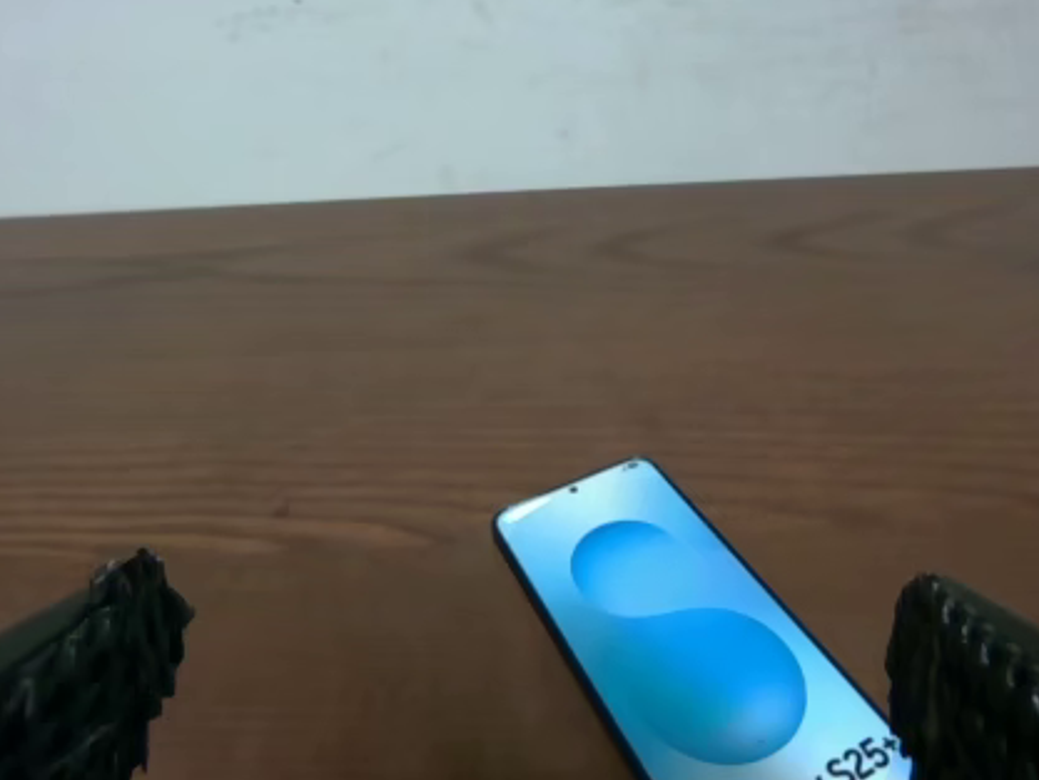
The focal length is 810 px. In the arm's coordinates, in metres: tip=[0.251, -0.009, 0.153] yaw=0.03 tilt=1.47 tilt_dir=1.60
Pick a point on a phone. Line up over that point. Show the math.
Phone: pixel (723, 696)
Going straight down, the gripper lands: below the picture
Gap right in the picture ≈ 0.054 m
Gap up in the picture ≈ 0.091 m
Picture right, in the arm's axes = (cos(yaw), sin(yaw)) = (cos(0.03), sin(0.03)) = (1.000, 0.030)
Picture up, in the arm's axes = (-sin(yaw), cos(yaw)) = (-0.030, 1.000)
Move = gap right × picture right + gap up × picture up = 0.054 × (1.000, 0.030) + 0.091 × (-0.030, 1.000) = (0.051, 0.093) m
New position = tip + move = (0.251, -0.009) + (0.051, 0.093) = (0.302, 0.084) m
Distance to move = √(0.051² + 0.093²) = 0.106 m
Lined up to begin with (within 0.02 m)? 0.106 ≥ 0.02, so no
